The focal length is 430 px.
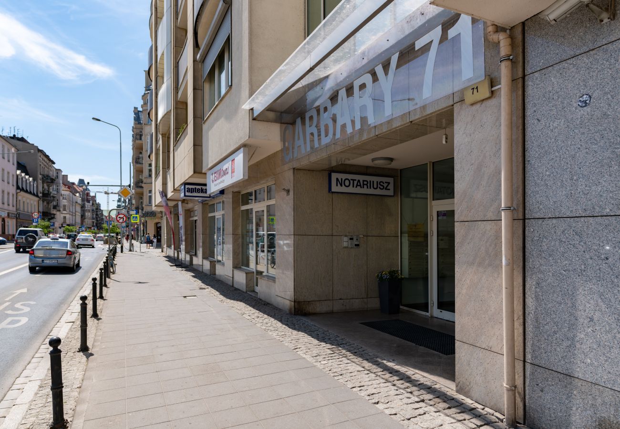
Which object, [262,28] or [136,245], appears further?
[136,245]

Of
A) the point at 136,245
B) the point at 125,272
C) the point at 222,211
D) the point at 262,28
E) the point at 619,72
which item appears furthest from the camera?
the point at 136,245

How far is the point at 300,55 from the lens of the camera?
6.39 m

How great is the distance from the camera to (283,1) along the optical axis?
8.83 metres

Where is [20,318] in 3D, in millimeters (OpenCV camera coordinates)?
(-6180, 2216, 9086)

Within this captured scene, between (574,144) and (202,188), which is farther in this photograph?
(202,188)

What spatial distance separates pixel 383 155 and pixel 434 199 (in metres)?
1.47

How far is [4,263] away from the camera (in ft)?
71.2

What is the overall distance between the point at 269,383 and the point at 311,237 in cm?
428

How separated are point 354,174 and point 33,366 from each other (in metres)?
6.56

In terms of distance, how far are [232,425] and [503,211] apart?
3.15 m

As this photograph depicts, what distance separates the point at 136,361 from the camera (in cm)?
589

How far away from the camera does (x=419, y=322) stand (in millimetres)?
8148

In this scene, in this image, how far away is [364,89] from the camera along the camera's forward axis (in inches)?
247

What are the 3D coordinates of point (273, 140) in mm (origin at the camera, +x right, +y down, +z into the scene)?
(-748, -1531, 8836)

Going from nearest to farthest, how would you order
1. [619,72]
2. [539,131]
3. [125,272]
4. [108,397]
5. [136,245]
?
[619,72] → [539,131] → [108,397] → [125,272] → [136,245]

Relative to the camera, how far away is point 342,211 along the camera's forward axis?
9.26m

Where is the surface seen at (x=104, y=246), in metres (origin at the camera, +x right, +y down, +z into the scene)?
(-23.38, 3.60, 48.31)

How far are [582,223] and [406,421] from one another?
2.34 meters

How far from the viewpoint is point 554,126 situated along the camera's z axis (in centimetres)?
356

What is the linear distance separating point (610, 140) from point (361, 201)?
21.1ft

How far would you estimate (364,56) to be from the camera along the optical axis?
243 inches

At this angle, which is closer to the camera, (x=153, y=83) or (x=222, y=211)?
(x=222, y=211)
